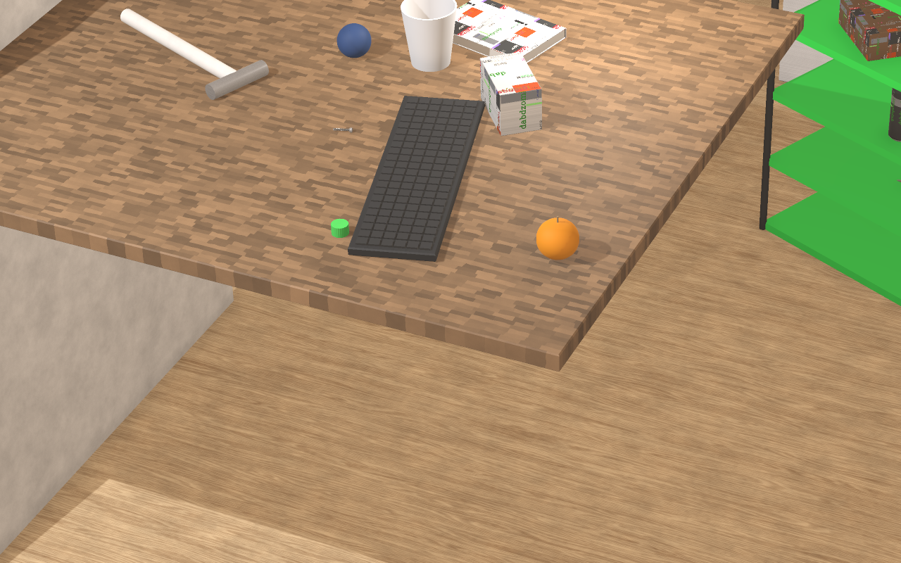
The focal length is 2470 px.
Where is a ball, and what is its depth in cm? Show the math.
Pixel: (354, 40)
Opposite edges: (342, 52), (366, 28)
Size in the image = sqrt((366 - 342)**2 + (52 - 28)**2) = 34 px
Actual size ~ 5.6 cm
Depth = focal length * actual size / size in the image = 2470 * 5.6 / 34 = 406.8 cm
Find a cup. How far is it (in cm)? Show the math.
Pixel: (429, 32)
Opposite edges: (406, 35), (452, 35)
Size in the image = 452 - 406 = 46 px
Actual size ~ 7.5 cm
Depth = focal length * actual size / size in the image = 2470 * 7.5 / 46 = 402.7 cm
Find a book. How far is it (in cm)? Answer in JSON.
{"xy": [503, 30], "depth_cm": 407.7}
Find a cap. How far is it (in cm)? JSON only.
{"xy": [340, 228], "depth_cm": 361.4}
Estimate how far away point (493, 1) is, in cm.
415.8
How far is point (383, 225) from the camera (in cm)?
361.7
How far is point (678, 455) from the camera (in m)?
4.660
